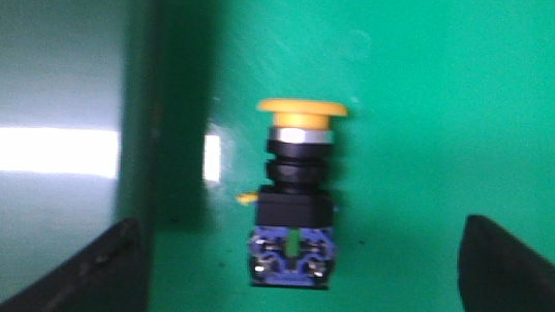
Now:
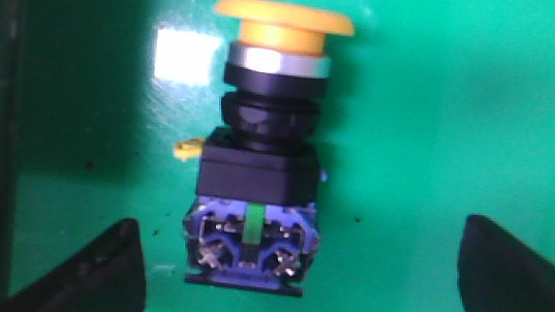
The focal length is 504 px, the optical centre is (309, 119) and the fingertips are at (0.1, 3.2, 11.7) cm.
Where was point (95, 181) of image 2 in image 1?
[178, 231]
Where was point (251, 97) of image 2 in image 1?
[286, 159]
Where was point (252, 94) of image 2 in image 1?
[286, 157]
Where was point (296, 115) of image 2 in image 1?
[315, 167]
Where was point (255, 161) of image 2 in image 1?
[291, 200]
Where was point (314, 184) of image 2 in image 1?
[330, 213]
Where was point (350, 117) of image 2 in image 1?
[349, 170]
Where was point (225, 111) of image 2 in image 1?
[269, 170]
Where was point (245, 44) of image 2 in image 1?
[279, 127]
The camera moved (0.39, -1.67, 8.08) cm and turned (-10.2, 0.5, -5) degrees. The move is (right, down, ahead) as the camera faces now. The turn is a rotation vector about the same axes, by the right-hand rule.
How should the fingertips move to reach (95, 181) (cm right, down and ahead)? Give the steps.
Same point in image 1: (178, 231)
Lens distortion: small
With the camera's turn undone = (178, 231) rotated by (10.2, -0.5, 5) degrees = (171, 128)
Parallax in x = 171 - 95 = 76 px
Pixels from centre = 171 - 309 = -138 px
Depth = (focal length * move right - pixels from centre * move ahead) / parallax = (504 * 0.39 - (-138) * 8.08) / 76 = (196.56 - (-1115.04)) / 76 = 1311.6 / 76 = 17.3 cm
Right of the camera = (x - centre x) * depth / focal length = (95 - 309) * 17.3 / 504 = -7.3 cm
Down from the camera = (y - centre y) * depth / focal length = (181 - 119) * 17.3 / 504 = 2.1 cm
Offset = (right, down, depth) - fingertips = (-7.3, 2.1, 17.3) - (0.1, 3.2, 11.7) = (-7.4, -1.1, 5.6) cm
Between the fingers? no
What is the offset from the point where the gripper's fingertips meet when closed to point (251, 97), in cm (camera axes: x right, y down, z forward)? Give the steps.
Same point in image 1: (286, 159)
Lens distortion: small
With the camera's turn undone = (286, 159) rotated by (10.2, -0.5, 5) degrees = (282, 67)
Parallax in x = 282 - 251 = 31 px
Pixels from centre = 282 - 309 = -27 px
Depth = (focal length * move right - pixels from centre * move ahead) / parallax = (504 * 0.39 - (-27) * 8.08) / 31 = (196.56 - (-218.16)) / 31 = 414.72 / 31 = 13.4 cm
Right of the camera = (x - centre x) * depth / focal length = (251 - 309) * 13.4 / 504 = -1.5 cm
Down from the camera = (y - centre y) * depth / focal length = (97 - 119) * 13.4 / 504 = -0.6 cm
Offset = (right, down, depth) - fingertips = (-1.5, -0.6, 13.4) - (0.1, 3.2, 11.7) = (-1.6, -3.8, 1.7) cm
Between the fingers? no
